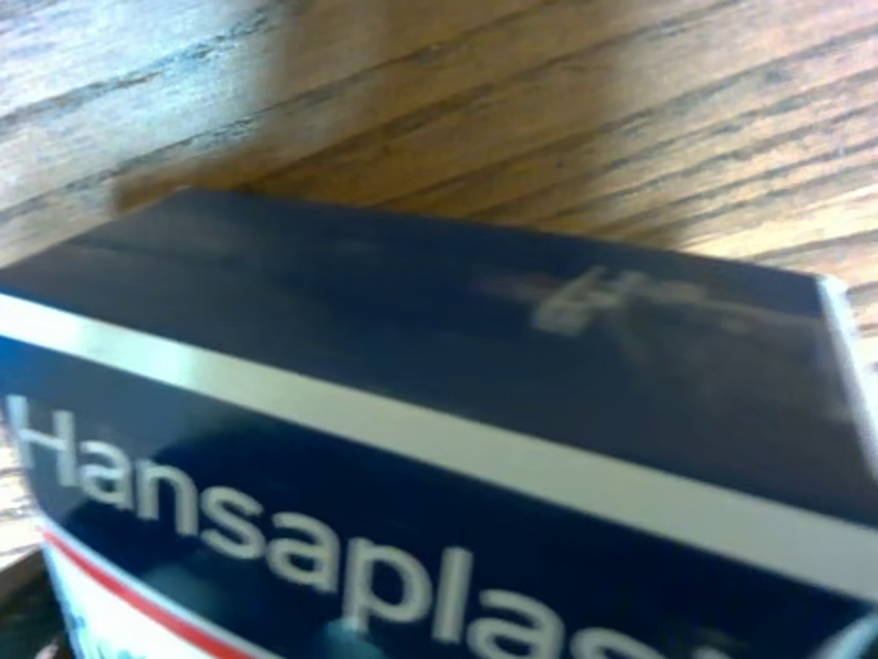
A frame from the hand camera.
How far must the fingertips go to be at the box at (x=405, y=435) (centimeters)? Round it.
about 5 centimeters
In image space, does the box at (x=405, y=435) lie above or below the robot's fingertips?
above
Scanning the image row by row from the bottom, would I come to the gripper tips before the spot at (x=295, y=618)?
no
